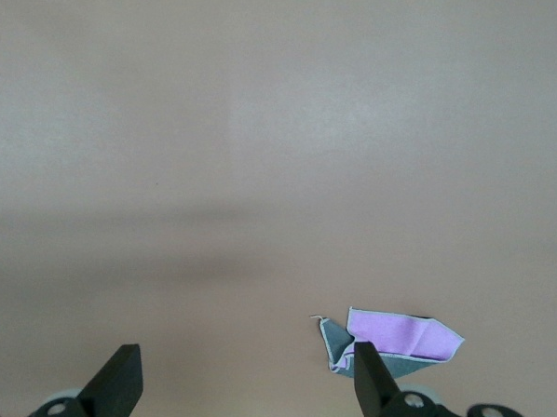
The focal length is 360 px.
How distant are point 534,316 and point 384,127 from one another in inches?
17.54

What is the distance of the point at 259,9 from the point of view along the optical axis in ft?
1.919

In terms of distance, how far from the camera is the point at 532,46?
1.942ft

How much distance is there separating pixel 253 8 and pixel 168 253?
438 millimetres

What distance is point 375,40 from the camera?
591 mm

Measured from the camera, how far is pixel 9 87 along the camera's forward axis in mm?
603

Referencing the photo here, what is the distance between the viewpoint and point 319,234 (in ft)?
2.091

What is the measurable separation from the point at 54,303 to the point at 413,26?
796 mm

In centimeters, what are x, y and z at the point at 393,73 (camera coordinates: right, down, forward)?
(18.9, -22.2, 59.9)

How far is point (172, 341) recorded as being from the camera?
0.667 metres

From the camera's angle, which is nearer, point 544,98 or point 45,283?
point 544,98

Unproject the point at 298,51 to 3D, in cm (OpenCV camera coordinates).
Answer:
(3.3, -25.7, 59.4)

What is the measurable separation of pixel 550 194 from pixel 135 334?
0.785 metres

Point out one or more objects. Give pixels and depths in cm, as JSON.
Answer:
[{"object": "towel", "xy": [397, 337], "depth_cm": 66.2}, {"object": "brown tabletop", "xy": [252, 129], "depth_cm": 61.2}]

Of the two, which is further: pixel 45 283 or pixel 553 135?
pixel 45 283

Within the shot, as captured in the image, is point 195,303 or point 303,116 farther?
point 195,303

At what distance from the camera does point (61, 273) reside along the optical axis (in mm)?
649

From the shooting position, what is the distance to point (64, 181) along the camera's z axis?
62.5cm
